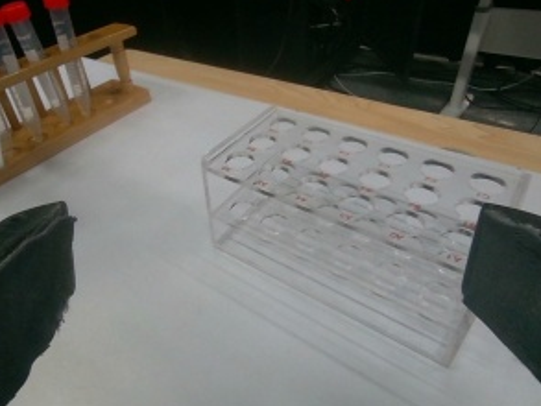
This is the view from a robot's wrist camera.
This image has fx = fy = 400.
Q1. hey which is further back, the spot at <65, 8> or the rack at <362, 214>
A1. the spot at <65, 8>

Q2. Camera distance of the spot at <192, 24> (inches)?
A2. 59.4 inches

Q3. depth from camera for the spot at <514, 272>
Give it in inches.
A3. 3.2 inches

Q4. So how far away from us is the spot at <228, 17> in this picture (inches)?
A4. 58.5 inches

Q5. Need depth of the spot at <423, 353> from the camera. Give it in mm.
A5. 218 millimetres

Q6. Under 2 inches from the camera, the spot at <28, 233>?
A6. no

